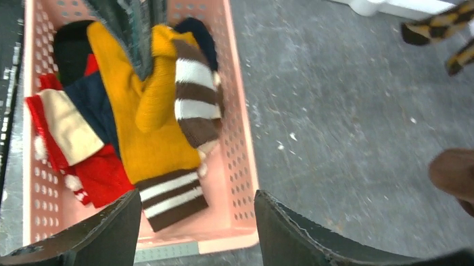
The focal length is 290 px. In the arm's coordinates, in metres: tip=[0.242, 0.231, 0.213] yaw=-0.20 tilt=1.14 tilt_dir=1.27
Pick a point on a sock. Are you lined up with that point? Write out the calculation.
Sock: at (424, 32)
Spot straight below the gripper: (166, 216)
Offset right in the picture ≈ 0.339 m
Offset up in the picture ≈ 0.247 m
Picture right, in the arm's axes = (cos(yaw), sin(yaw)) = (cos(-0.20), sin(-0.20)) = (0.980, -0.199)
Picture up, in the arm's axes = (-sin(yaw), cos(yaw)) = (0.199, 0.980)
Move = offset right · picture right + offset up · picture up = 0.339 · (0.980, -0.199) + 0.247 · (0.199, 0.980) = (0.381, 0.175) m
Goal = tip + move = (0.242, 0.231) + (0.381, 0.175) = (0.623, 0.406) m
Distance to move = √(0.381² + 0.175²) = 0.419 m
Lined up (within 0.02 m)? 0.419 ≥ 0.02, so no
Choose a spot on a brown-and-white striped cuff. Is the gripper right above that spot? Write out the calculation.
Brown-and-white striped cuff: at (173, 199)
Spot straight below the gripper: (166, 216)
Offset right in the picture ≈ 0.007 m
Offset up in the picture ≈ 0.019 m
Picture right, in the arm's axes = (cos(yaw), sin(yaw)) = (cos(-0.20), sin(-0.20)) = (0.980, -0.199)
Picture up, in the arm's axes = (-sin(yaw), cos(yaw)) = (0.199, 0.980)
Move = offset right · picture right + offset up · picture up = 0.007 · (0.980, -0.199) + 0.019 · (0.199, 0.980) = (0.011, 0.017) m
Goal = tip + move = (0.242, 0.231) + (0.011, 0.017) = (0.253, 0.248) m
Distance to move = √(0.011² + 0.017²) = 0.02025 m
Lined up (within 0.02 m)? 0.02025 ≥ 0.02, so no
